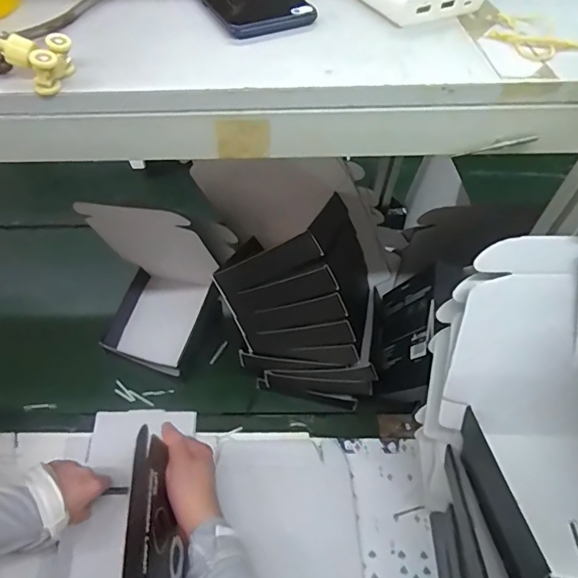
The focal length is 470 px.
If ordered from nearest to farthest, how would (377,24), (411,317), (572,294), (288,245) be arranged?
(377,24)
(572,294)
(288,245)
(411,317)

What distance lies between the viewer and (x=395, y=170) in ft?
2.992

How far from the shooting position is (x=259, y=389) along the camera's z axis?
78.1 centimetres

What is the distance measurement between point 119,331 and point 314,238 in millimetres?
420

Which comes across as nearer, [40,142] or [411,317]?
[40,142]

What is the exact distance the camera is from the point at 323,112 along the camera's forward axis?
31.5 centimetres

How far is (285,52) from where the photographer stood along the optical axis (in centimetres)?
33.2

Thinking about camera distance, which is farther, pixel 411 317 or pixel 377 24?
pixel 411 317

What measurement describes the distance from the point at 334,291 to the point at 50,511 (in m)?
0.415

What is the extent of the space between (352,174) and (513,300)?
1.021ft

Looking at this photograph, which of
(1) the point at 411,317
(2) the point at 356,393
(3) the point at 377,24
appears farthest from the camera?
(2) the point at 356,393

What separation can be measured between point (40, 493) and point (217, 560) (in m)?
0.231

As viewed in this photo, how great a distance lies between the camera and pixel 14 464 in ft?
2.203

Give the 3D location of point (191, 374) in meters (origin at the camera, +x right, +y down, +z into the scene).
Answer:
(-0.162, 0.140, 0.783)

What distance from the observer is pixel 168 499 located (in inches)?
21.39

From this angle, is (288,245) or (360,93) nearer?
(360,93)

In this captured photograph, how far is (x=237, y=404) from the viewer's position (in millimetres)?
764

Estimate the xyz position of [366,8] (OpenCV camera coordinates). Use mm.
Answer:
(62, -225, 368)

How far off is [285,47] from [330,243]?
28.2 cm

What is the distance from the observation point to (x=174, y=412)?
0.728 meters

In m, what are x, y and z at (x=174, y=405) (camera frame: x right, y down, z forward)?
(-0.181, 0.180, 0.743)

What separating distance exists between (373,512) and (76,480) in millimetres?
394

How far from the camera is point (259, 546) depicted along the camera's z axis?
0.657 meters
